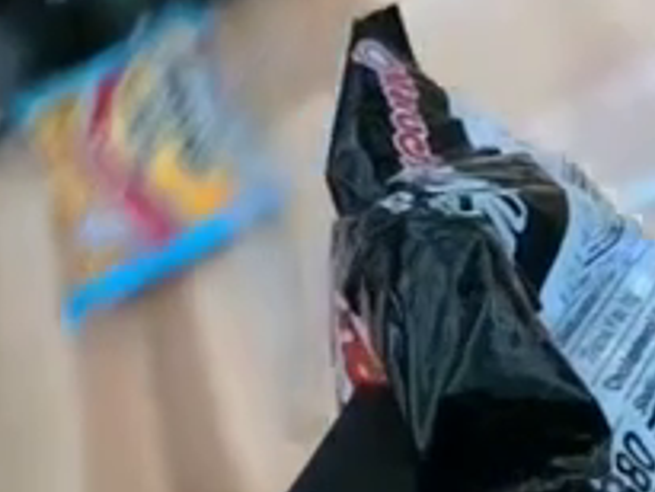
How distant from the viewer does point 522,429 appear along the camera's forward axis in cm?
8.4

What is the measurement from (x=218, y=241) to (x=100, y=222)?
6.0cm

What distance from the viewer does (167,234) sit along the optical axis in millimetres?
495

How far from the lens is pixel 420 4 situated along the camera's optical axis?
51.5 cm

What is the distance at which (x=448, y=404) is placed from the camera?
8.6cm

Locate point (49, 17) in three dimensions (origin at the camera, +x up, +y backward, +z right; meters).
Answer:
(0.131, -0.590, -0.160)

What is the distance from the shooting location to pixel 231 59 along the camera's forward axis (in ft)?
1.847

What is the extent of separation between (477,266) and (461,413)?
0.061 feet

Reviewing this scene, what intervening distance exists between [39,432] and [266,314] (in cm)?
13.6

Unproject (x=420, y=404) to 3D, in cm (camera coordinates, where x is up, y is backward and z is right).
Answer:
(-1.4, -9.0, 0.8)

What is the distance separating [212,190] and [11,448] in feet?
0.553

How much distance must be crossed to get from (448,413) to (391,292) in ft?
0.066

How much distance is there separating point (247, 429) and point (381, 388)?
36.2cm

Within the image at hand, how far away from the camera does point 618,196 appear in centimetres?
42.0

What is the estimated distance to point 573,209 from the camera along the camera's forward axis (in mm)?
116

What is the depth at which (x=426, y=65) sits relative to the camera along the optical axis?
1.628ft

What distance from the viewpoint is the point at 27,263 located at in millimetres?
572

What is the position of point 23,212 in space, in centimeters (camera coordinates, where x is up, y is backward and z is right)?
(1.9, -59.3, -17.6)
